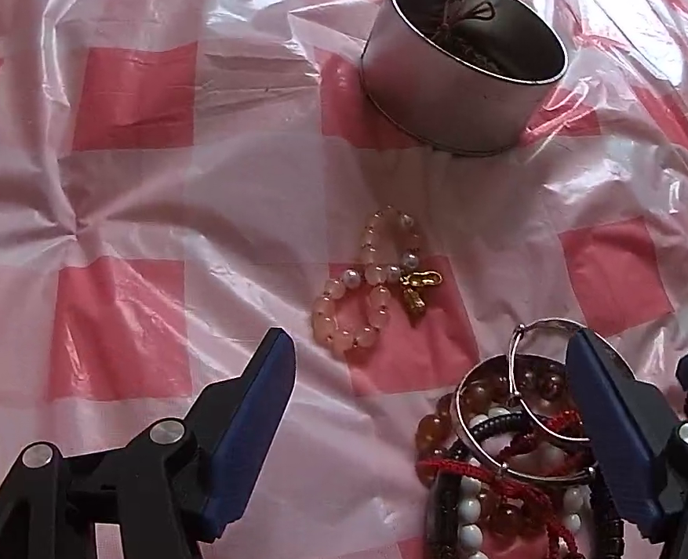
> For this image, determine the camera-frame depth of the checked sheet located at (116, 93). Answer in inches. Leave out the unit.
7.5
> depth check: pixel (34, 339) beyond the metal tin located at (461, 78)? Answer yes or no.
no
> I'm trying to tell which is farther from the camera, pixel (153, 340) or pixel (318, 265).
pixel (318, 265)
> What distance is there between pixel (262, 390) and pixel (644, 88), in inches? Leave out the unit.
13.4
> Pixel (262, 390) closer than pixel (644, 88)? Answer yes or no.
yes
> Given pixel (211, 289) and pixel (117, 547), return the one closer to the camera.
pixel (117, 547)
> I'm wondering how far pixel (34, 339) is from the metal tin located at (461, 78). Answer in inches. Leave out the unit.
7.9
